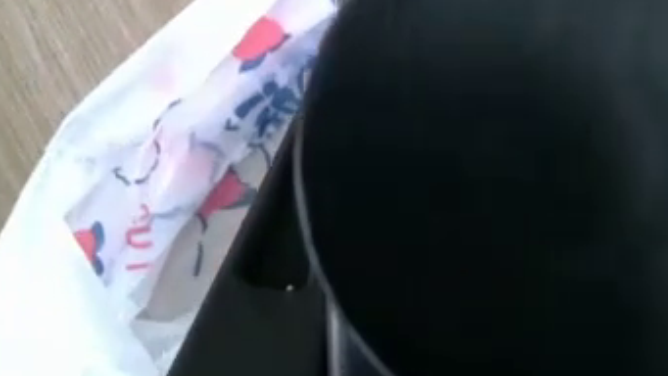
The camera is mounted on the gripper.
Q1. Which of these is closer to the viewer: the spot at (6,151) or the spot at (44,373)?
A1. spot at (44,373)

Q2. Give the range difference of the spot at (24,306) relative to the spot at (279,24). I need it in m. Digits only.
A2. -0.069

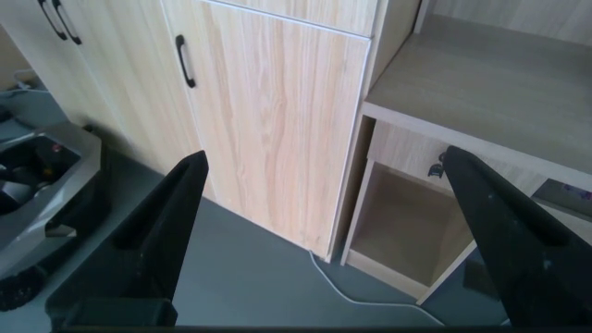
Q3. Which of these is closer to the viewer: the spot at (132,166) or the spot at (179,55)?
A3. spot at (179,55)

